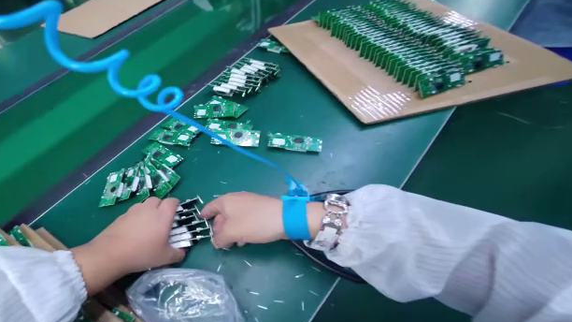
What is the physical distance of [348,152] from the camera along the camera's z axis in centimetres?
44.8

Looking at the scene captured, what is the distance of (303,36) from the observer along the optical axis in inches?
23.74

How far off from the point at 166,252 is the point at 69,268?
0.326 ft

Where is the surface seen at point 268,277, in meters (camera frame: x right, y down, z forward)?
(-0.020, 0.163, 0.324)

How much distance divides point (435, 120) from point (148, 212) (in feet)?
1.379

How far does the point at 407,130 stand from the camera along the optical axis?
1.585 feet

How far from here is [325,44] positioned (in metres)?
0.586

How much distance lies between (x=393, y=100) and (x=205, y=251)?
1.241 ft

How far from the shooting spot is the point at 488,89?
543 millimetres

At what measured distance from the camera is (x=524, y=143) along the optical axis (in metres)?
1.955

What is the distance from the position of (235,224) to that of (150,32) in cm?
69.6

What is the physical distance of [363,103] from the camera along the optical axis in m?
0.481

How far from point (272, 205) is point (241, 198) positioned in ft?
0.107

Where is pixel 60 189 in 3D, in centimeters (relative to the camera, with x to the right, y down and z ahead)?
(-33.2, 5.9, 36.3)

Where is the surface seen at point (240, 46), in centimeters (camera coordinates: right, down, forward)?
(-9.2, -30.6, 60.6)

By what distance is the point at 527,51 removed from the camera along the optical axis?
0.578 m

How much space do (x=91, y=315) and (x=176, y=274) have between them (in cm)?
9.0

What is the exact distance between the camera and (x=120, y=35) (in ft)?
2.155
